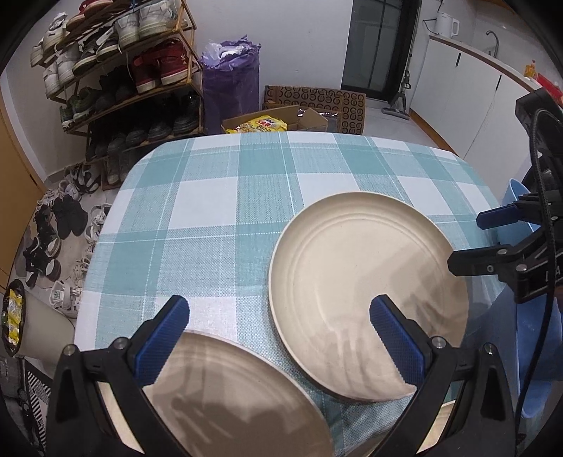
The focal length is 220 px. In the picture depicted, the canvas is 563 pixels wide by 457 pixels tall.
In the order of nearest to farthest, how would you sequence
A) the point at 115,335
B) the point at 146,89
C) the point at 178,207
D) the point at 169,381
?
1. the point at 169,381
2. the point at 115,335
3. the point at 178,207
4. the point at 146,89

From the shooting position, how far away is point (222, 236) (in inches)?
8.22

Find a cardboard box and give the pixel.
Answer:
(278, 119)

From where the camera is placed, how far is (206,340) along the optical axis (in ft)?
0.428

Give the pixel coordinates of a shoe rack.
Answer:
[130,70]

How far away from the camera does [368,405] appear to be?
0.398 feet

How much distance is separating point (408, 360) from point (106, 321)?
0.239m

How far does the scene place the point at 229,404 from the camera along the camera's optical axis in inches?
4.63

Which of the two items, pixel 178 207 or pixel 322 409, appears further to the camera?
pixel 178 207

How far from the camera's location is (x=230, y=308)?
0.169 metres

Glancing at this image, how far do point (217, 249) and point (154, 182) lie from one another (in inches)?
5.91

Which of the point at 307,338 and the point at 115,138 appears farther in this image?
the point at 115,138

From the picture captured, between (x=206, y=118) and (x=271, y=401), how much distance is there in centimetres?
80.4

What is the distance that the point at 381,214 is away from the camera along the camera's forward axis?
0.701ft

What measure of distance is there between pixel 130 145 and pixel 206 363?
916mm

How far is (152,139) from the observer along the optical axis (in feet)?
2.272

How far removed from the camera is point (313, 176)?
0.265 m

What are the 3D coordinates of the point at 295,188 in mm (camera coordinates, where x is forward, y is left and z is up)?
(250, -18, 53)

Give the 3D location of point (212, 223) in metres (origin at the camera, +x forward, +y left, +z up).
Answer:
(0.217, 0.071, 0.010)
